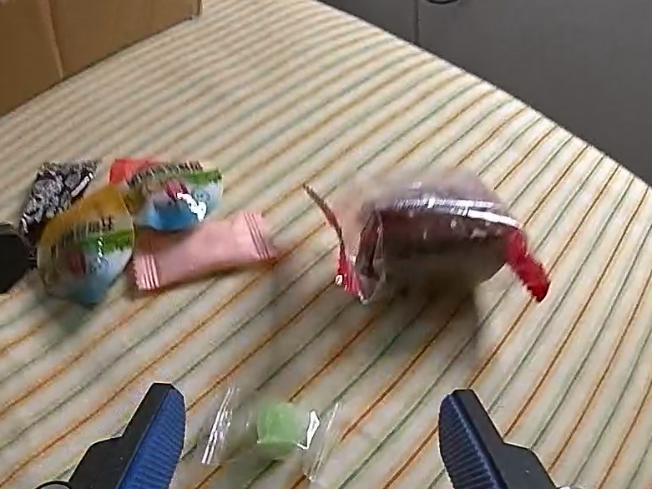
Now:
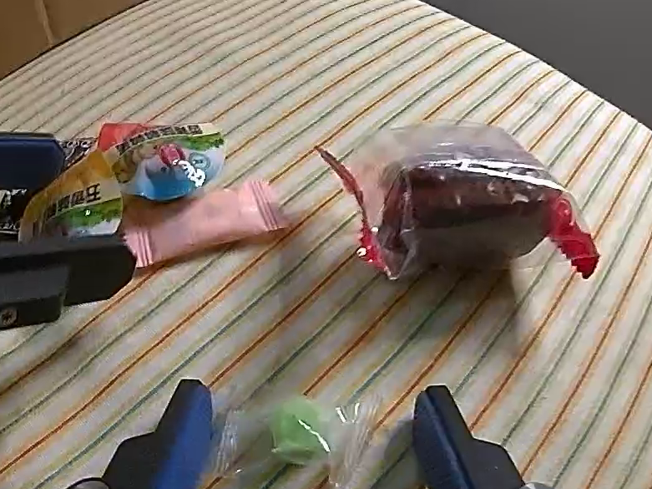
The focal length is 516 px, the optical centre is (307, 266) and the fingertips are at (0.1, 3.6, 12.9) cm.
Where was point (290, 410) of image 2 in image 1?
[276, 411]
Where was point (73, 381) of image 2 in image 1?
[87, 388]
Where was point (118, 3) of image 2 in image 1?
[124, 40]
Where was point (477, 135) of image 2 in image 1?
[445, 176]
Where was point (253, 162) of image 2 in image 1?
[248, 197]
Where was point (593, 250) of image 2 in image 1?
[545, 277]
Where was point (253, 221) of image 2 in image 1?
[247, 250]
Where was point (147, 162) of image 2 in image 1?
[154, 196]
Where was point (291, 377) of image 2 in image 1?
[278, 385]
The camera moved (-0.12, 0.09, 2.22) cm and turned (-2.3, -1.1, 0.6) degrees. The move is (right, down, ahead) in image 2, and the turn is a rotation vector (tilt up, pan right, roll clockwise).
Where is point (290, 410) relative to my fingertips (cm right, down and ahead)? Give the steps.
Same point in image 1: (276, 411)
Lens distortion: small
With the camera's turn undone = (276, 411) rotated by (2.3, 1.1, -0.6) degrees = (288, 389)
Parallax in y = 389 - 410 = -21 px
Pixels from centre = 389 - 266 = 123 px
Depth = (focal length * move down - pixels from centre * move ahead) / parallax = (516 * 0.09 - 123 * 2.22) / (-21) = (46.44 - 273.06) / (-21) = -226.62 / (-21) = 10.8 cm
Right of the camera = (x - centre x) * depth / focal length = (290 - 307) * 10.8 / 516 = -0.4 cm
Down from the camera = (y - centre y) * depth / focal length = (410 - 266) * 10.8 / 516 = 3.0 cm
Offset = (right, down, depth) - fingertips = (-0.4, 3.0, 10.8) - (0.1, 3.6, 12.9) = (-0.5, -0.6, -2.1) cm
Would closing now pinch that exact spot? maybe
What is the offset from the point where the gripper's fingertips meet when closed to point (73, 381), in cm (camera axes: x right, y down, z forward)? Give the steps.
Same point in image 1: (87, 388)
Lens distortion: noticeable, but triangulation still works here
With the camera's turn undone = (87, 388) rotated by (2.3, 1.1, -0.6) degrees = (102, 368)
Parallax in x = 102 - 73 = 29 px
Pixels from centre = 102 - 307 = -205 px
Depth = (focal length * move right - pixels from centre * move ahead) / parallax = (516 * (-0.12) - (-205) * 2.22) / 29 = (-61.92 - (-455.1)) / 29 = 393.18 / 29 = 13.6 cm
Right of the camera ~ -6.8 cm
Down from the camera ~ 3.3 cm
Offset = (right, down, depth) - fingertips = (-6.8, 3.3, 13.6) - (0.1, 3.6, 12.9) = (-6.9, -0.3, 0.7) cm
Would closing now pinch that exact spot? no
